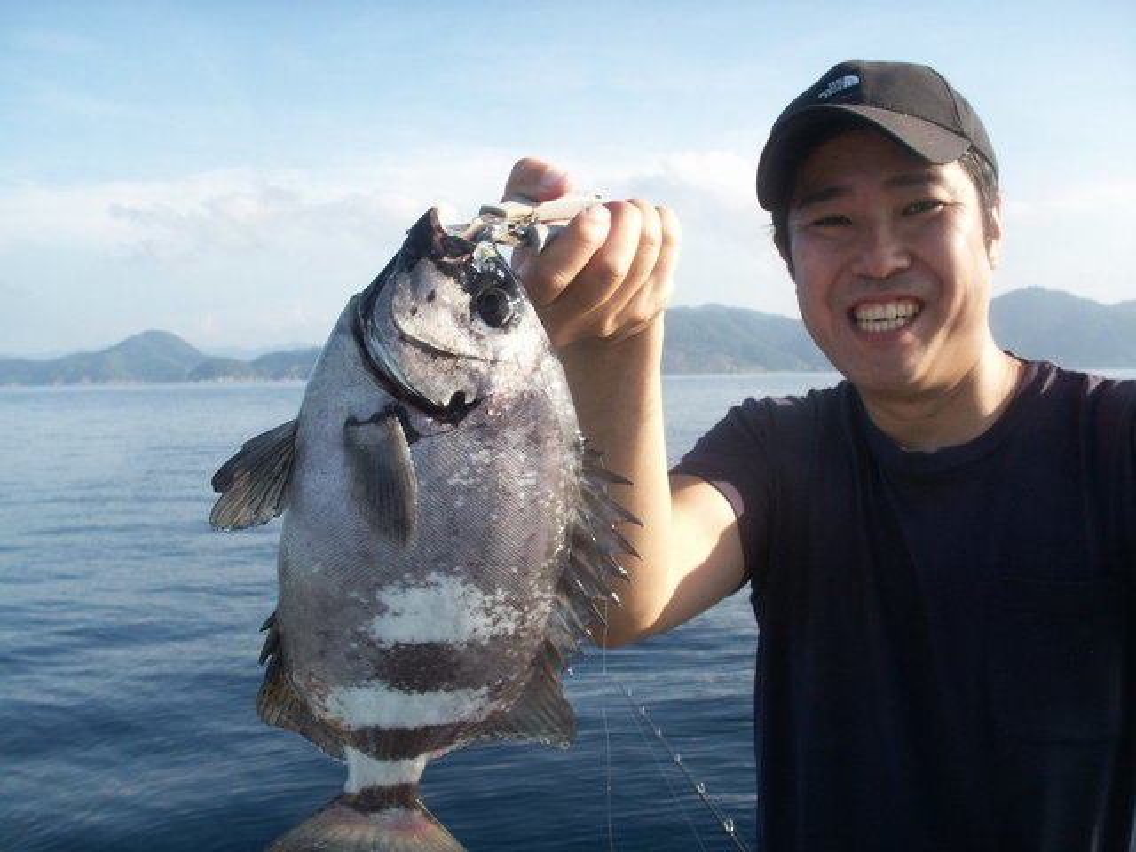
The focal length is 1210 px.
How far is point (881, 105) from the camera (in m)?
0.855
